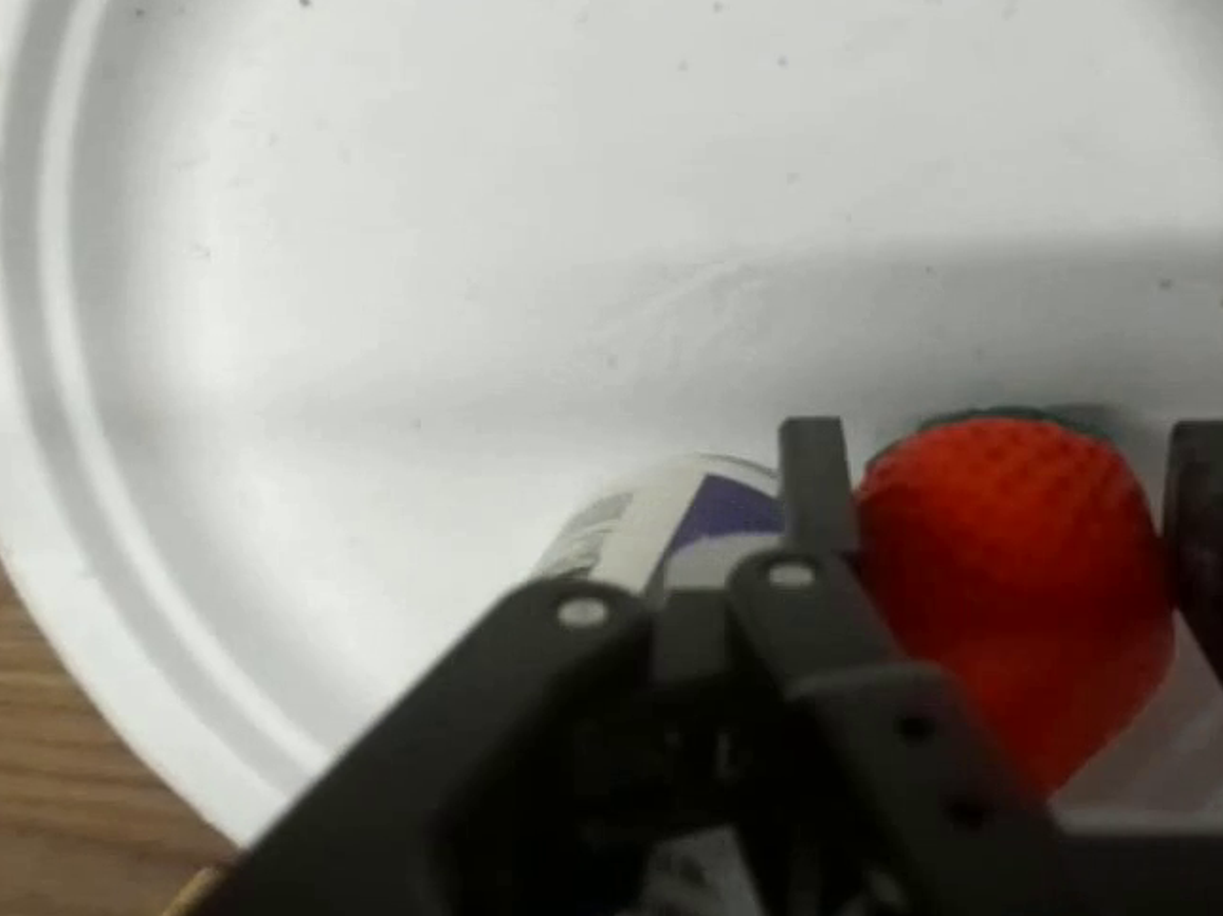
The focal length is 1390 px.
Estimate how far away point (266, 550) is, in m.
0.218
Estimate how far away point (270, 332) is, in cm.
21.0
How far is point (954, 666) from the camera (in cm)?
15.3
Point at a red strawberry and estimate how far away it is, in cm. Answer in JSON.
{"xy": [1019, 575], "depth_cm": 15.6}
